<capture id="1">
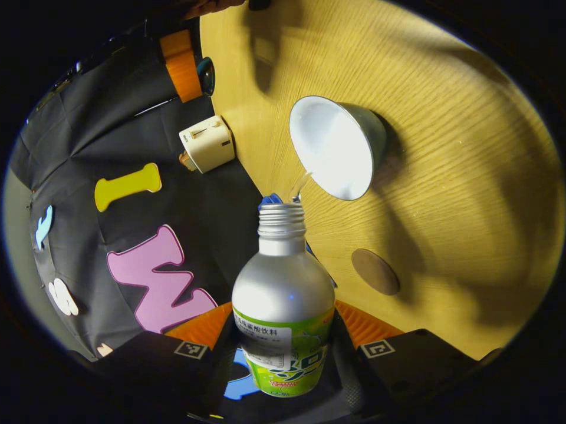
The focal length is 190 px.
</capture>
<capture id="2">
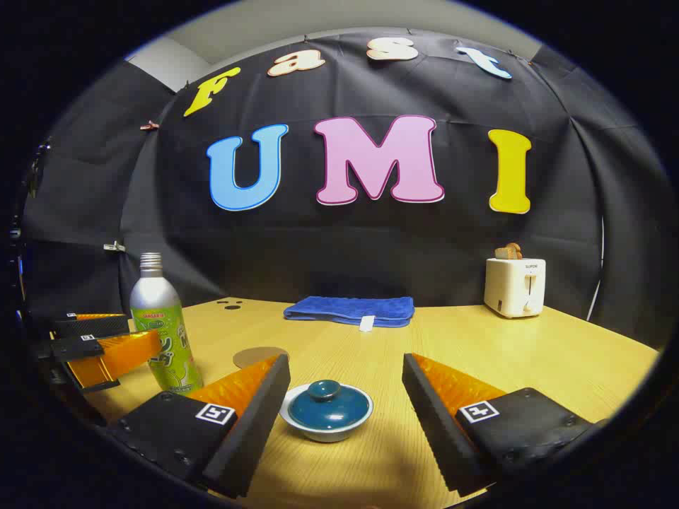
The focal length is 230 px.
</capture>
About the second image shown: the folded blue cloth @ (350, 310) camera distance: 0.637 meters.
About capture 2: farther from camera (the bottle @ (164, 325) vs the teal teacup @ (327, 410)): The bottle.
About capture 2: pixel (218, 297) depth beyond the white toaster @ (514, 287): 0.453 meters.
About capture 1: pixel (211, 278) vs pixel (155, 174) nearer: Pixel (211, 278).
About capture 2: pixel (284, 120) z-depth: 0.671 meters.
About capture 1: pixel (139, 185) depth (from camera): 0.562 meters.
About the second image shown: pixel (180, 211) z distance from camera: 0.831 meters.
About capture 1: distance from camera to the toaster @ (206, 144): 0.528 meters.
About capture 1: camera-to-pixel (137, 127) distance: 0.518 meters.
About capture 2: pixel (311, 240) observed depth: 0.747 meters.
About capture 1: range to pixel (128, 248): 0.466 meters.
